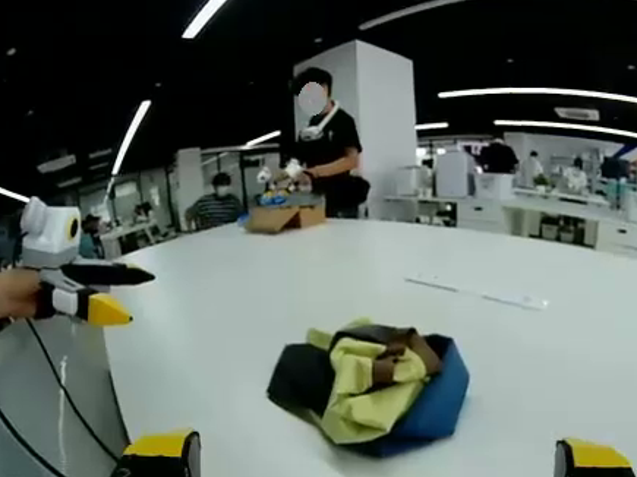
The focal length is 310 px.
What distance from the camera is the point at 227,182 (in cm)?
314.4

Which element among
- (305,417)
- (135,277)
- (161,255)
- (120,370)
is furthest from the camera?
(161,255)

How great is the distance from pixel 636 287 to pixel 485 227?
2.00m

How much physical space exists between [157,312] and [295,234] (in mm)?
705

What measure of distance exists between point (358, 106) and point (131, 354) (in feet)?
10.18

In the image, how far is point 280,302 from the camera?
57.7cm

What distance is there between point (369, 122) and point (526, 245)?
2661 mm

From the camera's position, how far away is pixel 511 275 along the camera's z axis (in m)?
0.55

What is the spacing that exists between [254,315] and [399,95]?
3605 millimetres

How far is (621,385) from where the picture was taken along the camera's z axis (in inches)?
7.43

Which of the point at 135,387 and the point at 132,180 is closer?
the point at 135,387

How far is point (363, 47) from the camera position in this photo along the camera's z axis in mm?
2956

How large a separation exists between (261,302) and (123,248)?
5.33 metres

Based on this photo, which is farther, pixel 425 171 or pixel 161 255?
pixel 425 171

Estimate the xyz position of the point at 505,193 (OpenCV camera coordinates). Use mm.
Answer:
(1527, -434, 2241)

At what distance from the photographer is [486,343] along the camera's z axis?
1.119ft

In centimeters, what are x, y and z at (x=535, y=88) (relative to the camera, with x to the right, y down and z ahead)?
(334.3, -272.0, 379.9)

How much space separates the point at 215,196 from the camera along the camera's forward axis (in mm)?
3088

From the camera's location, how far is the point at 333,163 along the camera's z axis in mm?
1703

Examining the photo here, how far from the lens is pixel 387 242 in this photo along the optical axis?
0.94 metres

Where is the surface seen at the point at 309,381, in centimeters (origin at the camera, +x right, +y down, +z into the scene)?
(-1.2, 13.9, 28.2)

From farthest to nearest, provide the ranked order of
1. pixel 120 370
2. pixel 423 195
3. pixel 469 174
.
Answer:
pixel 423 195
pixel 469 174
pixel 120 370

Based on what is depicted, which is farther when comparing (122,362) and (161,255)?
(161,255)
